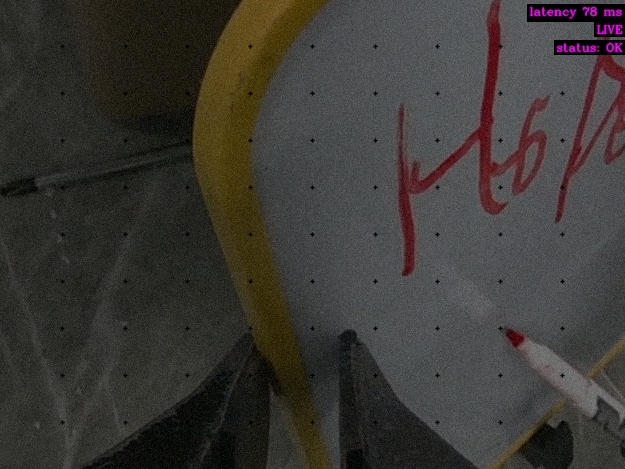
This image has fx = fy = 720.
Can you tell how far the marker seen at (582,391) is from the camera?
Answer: 209 mm.
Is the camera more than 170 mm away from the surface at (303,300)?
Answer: No.
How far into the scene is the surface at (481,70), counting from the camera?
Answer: 118 mm.
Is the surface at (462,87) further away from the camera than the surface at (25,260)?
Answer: No.
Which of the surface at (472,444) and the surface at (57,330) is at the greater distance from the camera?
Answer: The surface at (57,330).
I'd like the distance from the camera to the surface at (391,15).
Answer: 96 mm.
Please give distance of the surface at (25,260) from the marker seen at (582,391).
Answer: 219 mm.
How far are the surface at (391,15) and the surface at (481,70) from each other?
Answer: 27 mm.
